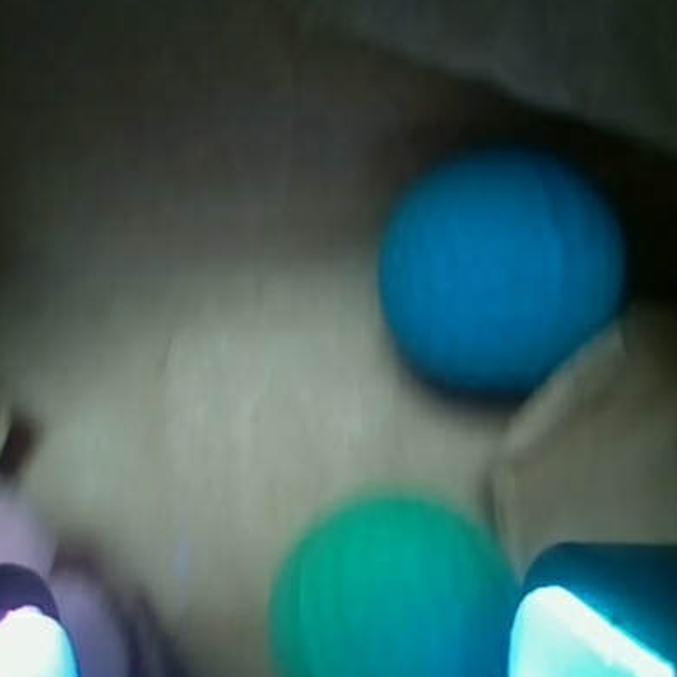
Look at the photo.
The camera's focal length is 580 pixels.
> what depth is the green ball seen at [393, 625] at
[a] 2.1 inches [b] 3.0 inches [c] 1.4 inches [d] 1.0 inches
b
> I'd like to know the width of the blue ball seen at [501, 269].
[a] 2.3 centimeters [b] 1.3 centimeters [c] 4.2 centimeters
c
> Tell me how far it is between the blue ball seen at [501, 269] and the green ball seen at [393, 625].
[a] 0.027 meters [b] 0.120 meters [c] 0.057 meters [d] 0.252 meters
c
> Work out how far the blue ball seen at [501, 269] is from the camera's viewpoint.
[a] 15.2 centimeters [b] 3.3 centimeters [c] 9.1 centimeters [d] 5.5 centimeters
c
